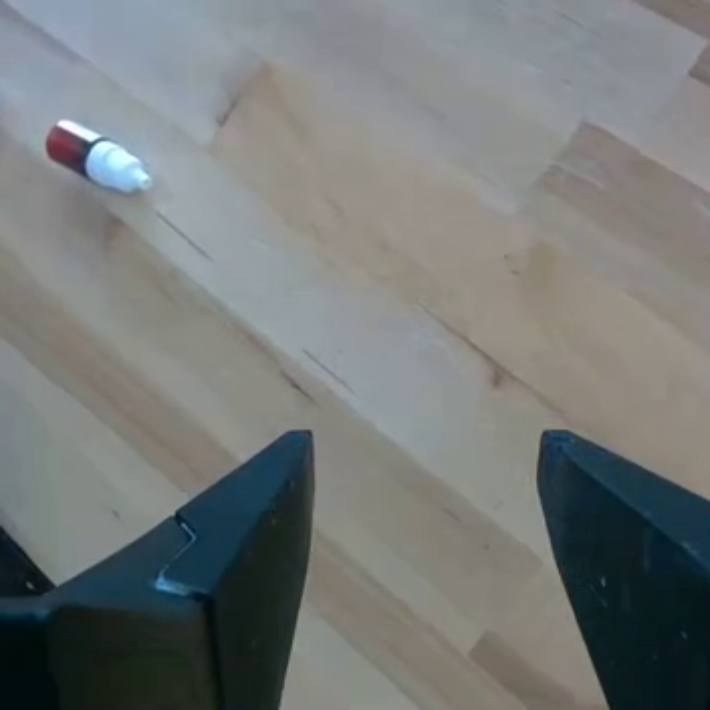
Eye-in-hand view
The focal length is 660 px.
Along the tool axis, the white cap at 113,168 sits beyond the tool tip by 18 centimetres.
The horizontal and vertical correction to target the white cap at 113,168 is 12 centimetres to the left and 3 centimetres up.
